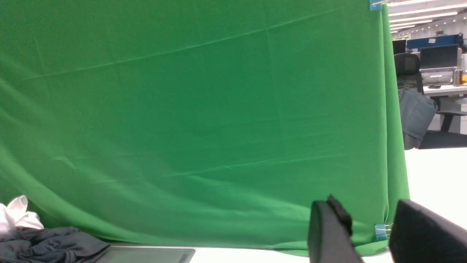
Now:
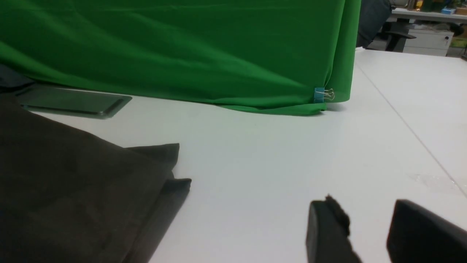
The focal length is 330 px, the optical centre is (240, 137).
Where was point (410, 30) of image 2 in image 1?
[462, 104]
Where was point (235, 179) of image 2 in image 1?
out of view
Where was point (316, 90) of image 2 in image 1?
[377, 228]
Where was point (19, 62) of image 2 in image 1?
[96, 226]
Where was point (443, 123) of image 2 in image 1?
out of view
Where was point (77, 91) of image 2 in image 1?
[146, 249]
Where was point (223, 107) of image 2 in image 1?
[283, 252]
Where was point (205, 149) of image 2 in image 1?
out of view
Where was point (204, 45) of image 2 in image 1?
[257, 195]
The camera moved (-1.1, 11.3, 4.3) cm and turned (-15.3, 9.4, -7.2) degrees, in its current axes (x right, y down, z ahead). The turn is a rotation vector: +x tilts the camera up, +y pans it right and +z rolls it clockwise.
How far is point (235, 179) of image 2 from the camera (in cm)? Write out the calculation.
Match in image 1: out of view, so can't triangulate
Depth by eye ≈ 45.4 cm
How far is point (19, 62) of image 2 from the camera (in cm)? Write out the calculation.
Match in image 1: (96, 226)
Lens distortion: small
Without the rotation = (96, 226) rotated by (15.3, -9.4, 7.2) degrees = (26, 117)
Disparity in y = 117 - 62 = 55 px
Pixels from centre = 117 - 137 = -20 px
Depth = (focal length · move down - pixels from centre · move ahead) / disparity = (330 · 11.3 - (-20) · 4.3) / 55 = (3729 - (-86)) / 55 = 3815 / 55 = 69.4 cm
